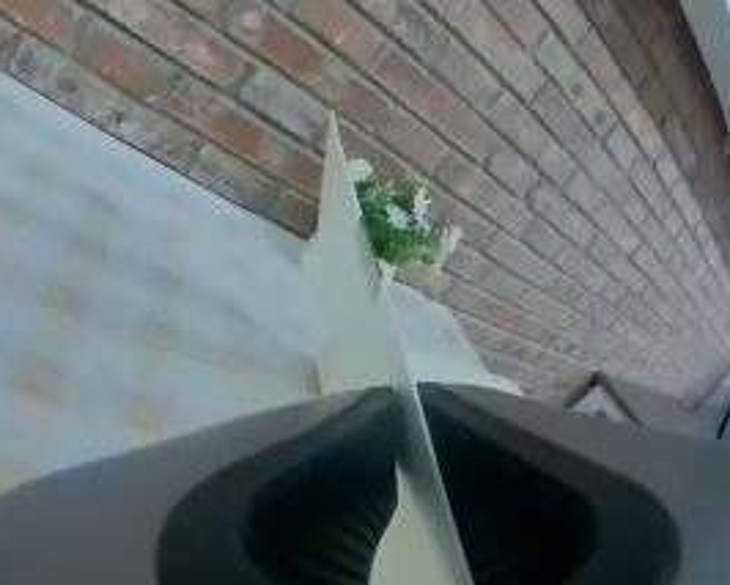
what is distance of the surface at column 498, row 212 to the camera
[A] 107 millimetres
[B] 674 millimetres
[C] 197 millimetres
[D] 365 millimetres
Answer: B
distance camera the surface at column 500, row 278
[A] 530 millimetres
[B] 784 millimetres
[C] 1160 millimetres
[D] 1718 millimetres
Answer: B
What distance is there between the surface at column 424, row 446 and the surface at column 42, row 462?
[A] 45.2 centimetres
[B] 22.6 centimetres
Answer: B
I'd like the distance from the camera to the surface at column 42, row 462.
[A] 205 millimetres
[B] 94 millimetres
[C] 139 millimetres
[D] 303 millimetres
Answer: A
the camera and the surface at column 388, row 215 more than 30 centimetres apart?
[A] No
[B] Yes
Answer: B
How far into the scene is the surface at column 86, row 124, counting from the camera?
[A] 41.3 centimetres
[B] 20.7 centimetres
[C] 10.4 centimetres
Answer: A
